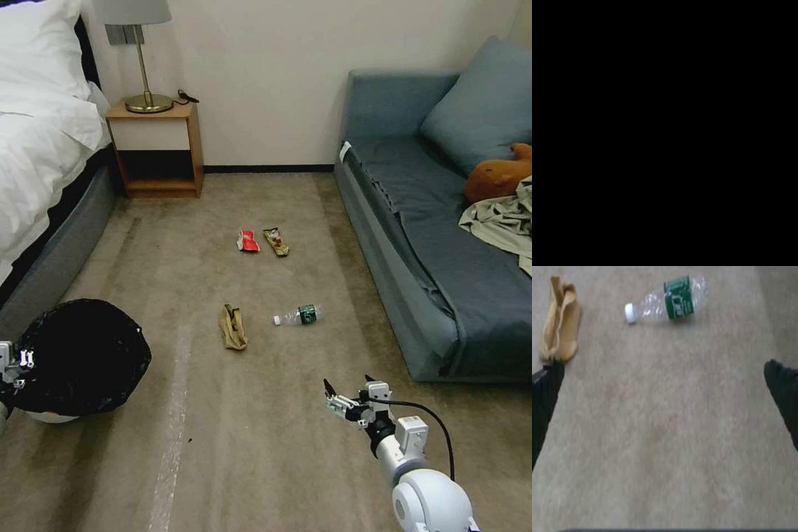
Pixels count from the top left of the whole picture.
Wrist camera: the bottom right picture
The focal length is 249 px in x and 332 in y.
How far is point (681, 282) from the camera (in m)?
0.501
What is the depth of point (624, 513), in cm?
33.9
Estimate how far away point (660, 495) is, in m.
0.347
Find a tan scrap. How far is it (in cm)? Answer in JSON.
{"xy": [562, 322], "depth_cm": 53.3}
